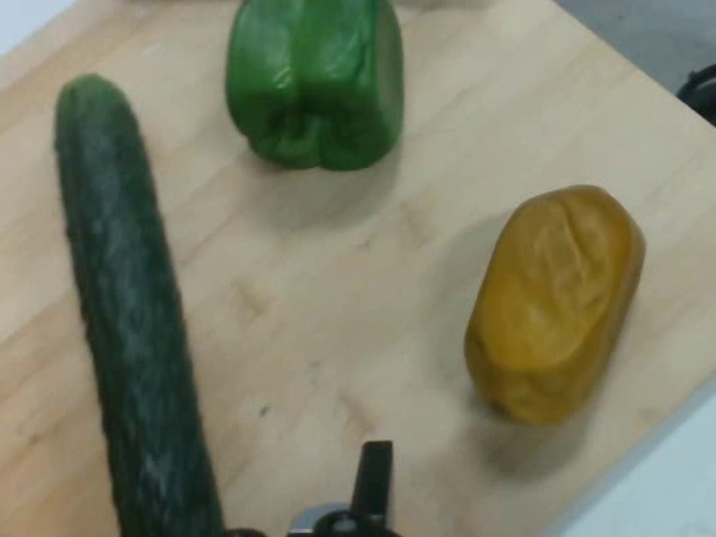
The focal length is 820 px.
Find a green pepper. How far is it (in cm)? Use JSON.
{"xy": [315, 80], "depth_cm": 31.7}
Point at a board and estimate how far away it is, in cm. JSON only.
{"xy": [341, 307], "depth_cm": 34.3}
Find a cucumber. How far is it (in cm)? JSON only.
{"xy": [129, 362], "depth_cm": 30.4}
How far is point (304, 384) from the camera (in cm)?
33.2
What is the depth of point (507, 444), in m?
0.314
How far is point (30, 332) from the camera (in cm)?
35.4
